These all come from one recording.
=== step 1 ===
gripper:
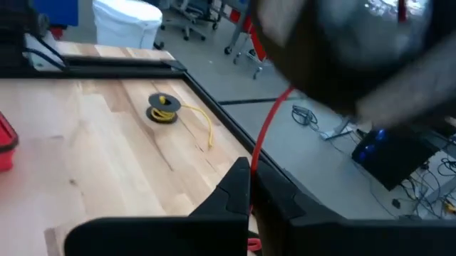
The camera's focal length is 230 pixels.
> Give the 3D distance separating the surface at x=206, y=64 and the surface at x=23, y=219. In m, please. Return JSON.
{"value_m": 2.77}
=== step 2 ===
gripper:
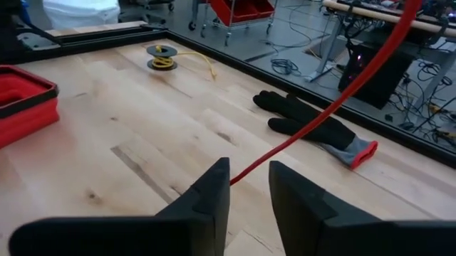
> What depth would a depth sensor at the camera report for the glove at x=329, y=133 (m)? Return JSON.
{"value_m": 0.37}
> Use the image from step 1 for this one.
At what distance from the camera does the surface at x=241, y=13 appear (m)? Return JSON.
{"value_m": 3.21}
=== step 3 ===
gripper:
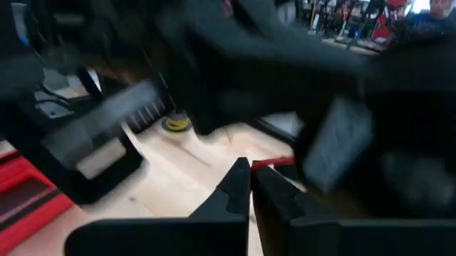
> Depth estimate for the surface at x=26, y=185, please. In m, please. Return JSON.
{"value_m": 0.32}
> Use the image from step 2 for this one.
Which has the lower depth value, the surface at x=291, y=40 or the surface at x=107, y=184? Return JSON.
{"value": "surface at x=107, y=184"}
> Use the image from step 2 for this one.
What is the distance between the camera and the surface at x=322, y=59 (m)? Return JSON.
{"value_m": 2.64}
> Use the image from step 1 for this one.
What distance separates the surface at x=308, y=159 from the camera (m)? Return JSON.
{"value_m": 1.99}
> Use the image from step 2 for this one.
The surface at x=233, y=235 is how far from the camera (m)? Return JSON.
{"value_m": 0.23}
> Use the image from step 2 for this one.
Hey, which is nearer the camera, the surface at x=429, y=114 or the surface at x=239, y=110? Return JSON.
{"value": "surface at x=239, y=110"}
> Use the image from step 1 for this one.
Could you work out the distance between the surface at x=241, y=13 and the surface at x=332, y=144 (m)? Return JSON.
{"value_m": 2.16}
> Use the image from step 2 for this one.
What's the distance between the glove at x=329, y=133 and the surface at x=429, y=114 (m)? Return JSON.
{"value_m": 2.51}
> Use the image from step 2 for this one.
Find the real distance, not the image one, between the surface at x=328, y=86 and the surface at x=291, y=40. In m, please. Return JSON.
{"value_m": 1.53}
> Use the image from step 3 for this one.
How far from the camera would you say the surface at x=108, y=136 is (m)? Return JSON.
{"value_m": 0.10}
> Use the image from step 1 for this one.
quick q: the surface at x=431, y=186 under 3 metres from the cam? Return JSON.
{"value": true}
